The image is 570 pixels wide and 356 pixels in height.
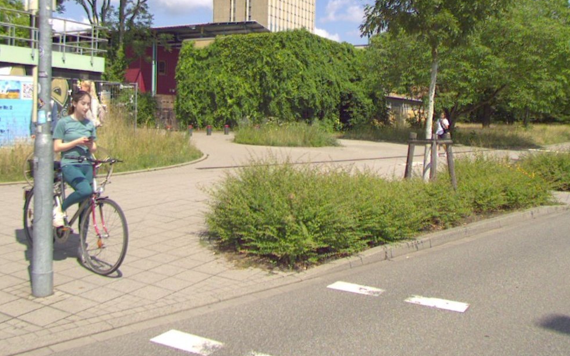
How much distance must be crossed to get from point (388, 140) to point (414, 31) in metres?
20.4

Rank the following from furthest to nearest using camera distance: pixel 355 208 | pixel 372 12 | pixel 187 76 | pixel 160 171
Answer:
pixel 187 76
pixel 160 171
pixel 372 12
pixel 355 208

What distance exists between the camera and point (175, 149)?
50.6ft

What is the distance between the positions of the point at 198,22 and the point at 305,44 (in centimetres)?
2060

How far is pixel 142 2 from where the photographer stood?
138 ft

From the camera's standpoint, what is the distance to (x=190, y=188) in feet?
34.3

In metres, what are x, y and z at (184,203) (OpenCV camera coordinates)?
(-1.56, 0.37, 9.00)

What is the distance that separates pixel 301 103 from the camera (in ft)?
108

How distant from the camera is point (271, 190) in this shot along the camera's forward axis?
262 inches

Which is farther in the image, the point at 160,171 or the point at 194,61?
the point at 194,61

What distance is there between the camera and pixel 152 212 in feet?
27.0

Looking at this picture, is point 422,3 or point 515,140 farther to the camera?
point 515,140

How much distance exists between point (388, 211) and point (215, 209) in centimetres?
206

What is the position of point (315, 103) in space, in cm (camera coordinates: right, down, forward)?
(170, -414, 3307)

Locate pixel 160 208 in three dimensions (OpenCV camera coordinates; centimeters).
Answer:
(-184, 43, 851)

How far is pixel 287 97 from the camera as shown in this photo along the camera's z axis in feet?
107

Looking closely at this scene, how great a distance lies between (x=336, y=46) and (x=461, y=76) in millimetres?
10890

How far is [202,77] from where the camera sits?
3532 centimetres

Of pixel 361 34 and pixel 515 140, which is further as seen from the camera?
pixel 515 140

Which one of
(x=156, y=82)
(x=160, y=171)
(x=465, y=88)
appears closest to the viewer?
(x=160, y=171)

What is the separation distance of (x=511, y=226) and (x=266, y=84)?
83.6 feet

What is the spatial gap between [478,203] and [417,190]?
191 centimetres

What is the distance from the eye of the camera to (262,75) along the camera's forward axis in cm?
3388
